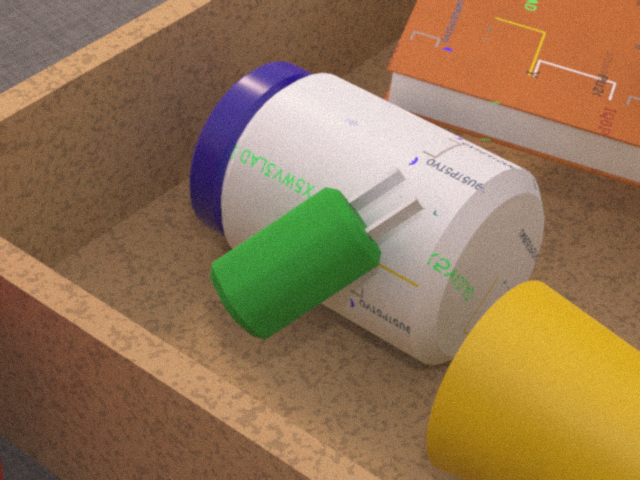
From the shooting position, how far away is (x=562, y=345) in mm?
465

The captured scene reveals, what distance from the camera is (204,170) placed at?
0.551 meters

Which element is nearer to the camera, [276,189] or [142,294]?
[276,189]

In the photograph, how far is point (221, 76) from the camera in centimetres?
61.0

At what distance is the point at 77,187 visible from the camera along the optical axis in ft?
1.876

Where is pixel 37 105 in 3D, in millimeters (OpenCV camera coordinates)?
(-93, -44, 536)

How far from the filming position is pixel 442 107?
1.852 ft

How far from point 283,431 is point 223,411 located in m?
0.017

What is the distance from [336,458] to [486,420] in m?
0.064

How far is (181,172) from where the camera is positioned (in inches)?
24.29

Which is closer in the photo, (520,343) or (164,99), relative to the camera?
(520,343)

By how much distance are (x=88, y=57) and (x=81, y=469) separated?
0.145 meters

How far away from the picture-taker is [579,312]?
482 mm

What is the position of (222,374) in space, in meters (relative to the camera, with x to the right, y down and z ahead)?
(-0.032, 0.045, 0.541)

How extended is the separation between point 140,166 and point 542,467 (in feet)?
0.685

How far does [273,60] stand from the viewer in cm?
63.2

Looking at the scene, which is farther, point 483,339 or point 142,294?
point 142,294
